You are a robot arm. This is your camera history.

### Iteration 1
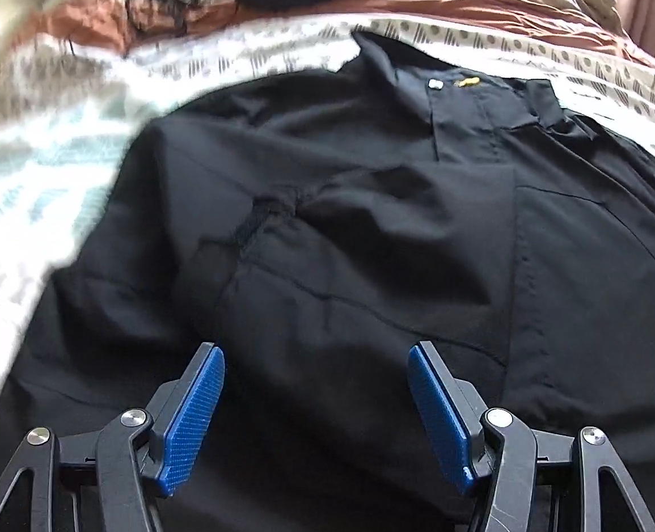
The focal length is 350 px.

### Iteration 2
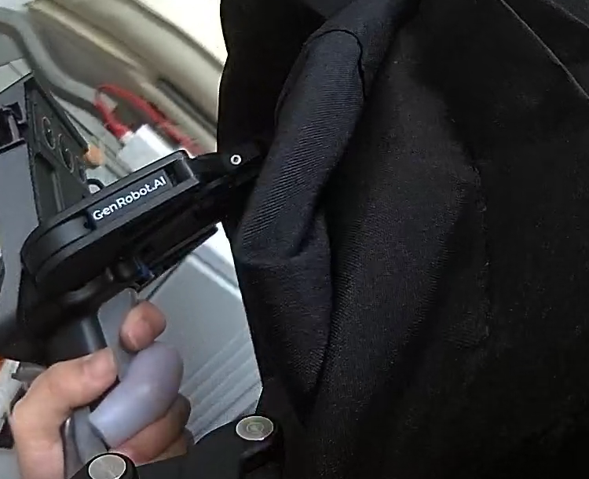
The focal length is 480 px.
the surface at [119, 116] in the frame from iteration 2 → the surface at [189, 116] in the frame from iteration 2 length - 9.6 cm
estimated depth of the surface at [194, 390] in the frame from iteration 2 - 43.8 cm
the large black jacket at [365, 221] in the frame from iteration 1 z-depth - 16.9 cm
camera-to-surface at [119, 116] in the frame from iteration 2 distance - 54.1 cm
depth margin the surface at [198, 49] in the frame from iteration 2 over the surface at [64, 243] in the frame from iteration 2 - 30.8 cm
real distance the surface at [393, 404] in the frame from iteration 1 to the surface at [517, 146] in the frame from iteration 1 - 23.3 cm
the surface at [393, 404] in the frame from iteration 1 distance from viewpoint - 13.3 cm
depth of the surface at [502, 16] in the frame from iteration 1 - 44.0 cm
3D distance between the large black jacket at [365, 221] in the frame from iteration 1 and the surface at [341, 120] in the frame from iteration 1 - 14.2 cm
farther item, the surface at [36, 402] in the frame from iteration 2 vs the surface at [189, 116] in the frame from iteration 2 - The surface at [189, 116] in the frame from iteration 2
